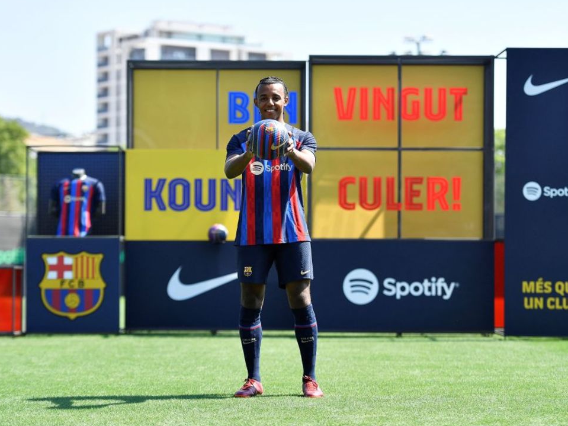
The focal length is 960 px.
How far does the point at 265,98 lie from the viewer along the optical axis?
19.2 ft

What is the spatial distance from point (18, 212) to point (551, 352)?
74.3 ft

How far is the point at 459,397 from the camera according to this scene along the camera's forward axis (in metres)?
5.81

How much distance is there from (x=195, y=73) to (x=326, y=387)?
20.0ft

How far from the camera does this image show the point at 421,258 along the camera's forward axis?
10993 millimetres

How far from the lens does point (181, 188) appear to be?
36.7 ft

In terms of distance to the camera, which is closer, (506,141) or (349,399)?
(349,399)

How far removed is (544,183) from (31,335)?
6045 mm

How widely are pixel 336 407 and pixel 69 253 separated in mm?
6345

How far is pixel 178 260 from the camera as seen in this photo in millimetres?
11127

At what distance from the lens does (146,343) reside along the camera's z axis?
394 inches

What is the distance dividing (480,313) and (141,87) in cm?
483

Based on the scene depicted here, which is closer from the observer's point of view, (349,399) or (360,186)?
(349,399)

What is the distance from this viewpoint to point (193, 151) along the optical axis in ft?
36.5

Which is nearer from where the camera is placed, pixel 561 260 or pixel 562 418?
pixel 562 418

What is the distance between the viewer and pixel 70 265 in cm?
1100

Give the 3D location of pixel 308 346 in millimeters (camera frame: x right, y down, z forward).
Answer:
(149, 820, 5888)

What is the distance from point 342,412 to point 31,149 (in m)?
7.59

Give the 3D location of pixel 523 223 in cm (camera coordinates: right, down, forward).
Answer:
(263, 12, 1051)

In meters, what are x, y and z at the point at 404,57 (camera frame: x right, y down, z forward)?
(1.42, -1.83, 11.26)

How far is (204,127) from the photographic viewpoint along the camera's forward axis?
11.6 m
